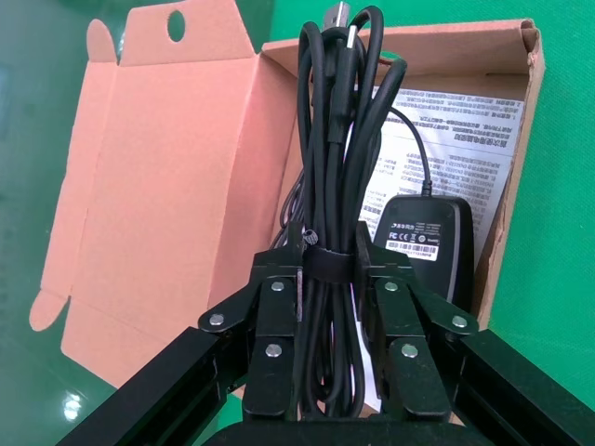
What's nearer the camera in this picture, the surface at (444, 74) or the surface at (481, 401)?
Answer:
The surface at (481, 401)
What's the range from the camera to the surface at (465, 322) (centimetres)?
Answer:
Approx. 10.6 centimeters
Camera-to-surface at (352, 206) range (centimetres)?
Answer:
Approx. 14.7 centimeters
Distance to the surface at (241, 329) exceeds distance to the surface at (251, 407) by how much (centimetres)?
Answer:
Approx. 2.9 centimeters
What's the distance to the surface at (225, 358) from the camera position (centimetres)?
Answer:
Approx. 10.3 centimeters
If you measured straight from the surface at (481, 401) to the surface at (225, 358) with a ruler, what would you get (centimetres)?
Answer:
Approx. 6.3 centimeters
